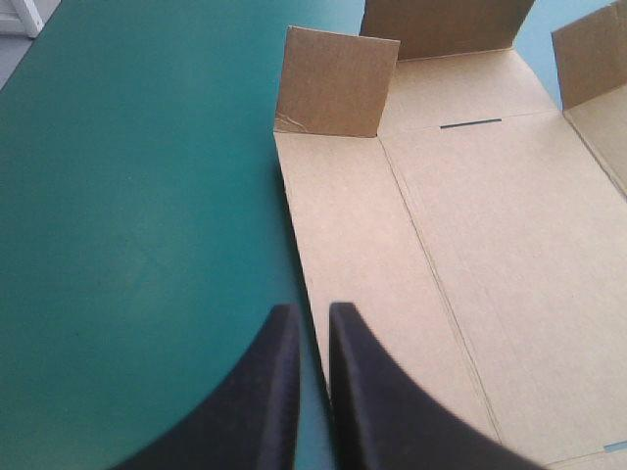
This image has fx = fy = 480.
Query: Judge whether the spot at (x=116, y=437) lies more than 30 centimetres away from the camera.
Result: no
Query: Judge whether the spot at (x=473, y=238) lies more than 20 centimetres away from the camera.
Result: yes
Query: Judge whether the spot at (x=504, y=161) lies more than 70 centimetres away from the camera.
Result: no
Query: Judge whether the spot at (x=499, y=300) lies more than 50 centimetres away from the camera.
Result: no
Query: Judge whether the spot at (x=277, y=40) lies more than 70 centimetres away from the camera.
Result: no
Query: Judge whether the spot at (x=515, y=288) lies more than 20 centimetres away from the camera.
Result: yes
